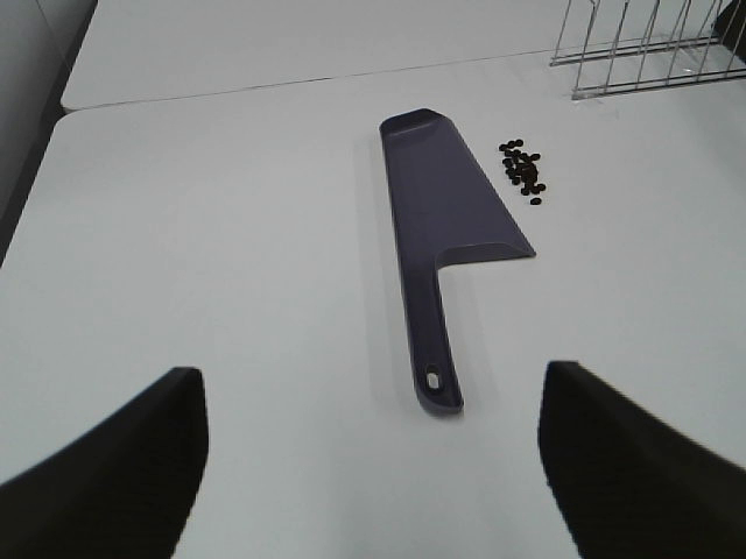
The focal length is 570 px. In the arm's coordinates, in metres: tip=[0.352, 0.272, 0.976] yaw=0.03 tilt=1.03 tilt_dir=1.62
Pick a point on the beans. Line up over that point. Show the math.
Beans: pixel (523, 170)
Going straight down, the gripper lands: below the picture
Gap right in the picture ≈ 0.134 m
Gap up in the picture ≈ 0.328 m
Picture right, in the arm's axes = (cos(yaw), sin(yaw)) = (cos(0.03), sin(0.03)) = (1.000, 0.030)
Picture up, in the arm's axes = (-sin(yaw), cos(yaw)) = (-0.030, 1.000)
Move = gap right · picture right + gap up · picture up = 0.134 · (1.000, 0.030) + 0.328 · (-0.030, 1.000) = (0.124, 0.332) m
New position = tip + move = (0.352, 0.272) + (0.124, 0.332) = (0.476, 0.604) m
Length of the move = √(0.124² + 0.332²) = 0.354 m
Lined up already (within 0.02 m)? 0.354 ≥ 0.02, so no
